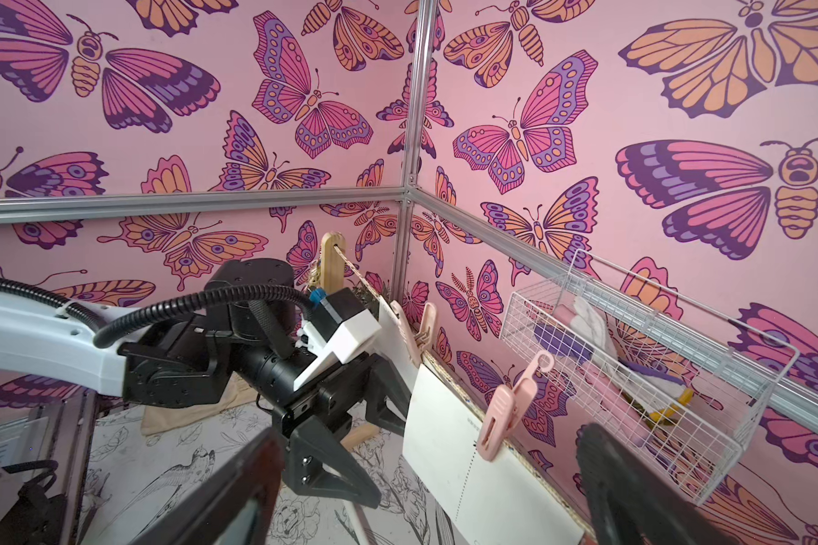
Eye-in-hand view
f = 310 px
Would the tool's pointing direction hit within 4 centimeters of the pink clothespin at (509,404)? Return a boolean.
False
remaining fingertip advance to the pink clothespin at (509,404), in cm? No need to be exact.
7 centimeters.
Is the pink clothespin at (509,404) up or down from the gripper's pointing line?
Down.
